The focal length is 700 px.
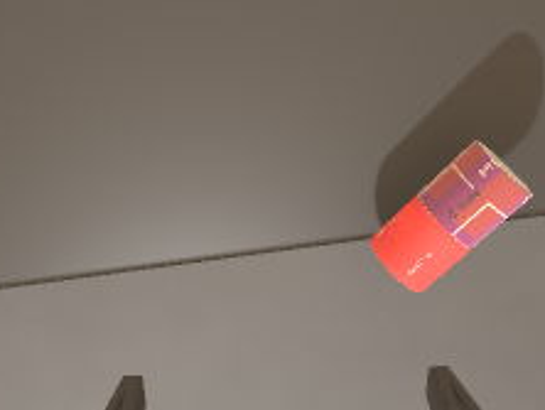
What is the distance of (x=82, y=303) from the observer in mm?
271

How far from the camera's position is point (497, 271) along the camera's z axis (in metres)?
0.273

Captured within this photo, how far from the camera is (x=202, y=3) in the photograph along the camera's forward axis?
221mm

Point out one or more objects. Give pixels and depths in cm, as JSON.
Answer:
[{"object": "battery", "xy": [450, 217], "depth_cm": 23.2}]

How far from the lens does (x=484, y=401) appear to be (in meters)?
0.304

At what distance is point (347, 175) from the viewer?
0.826 feet
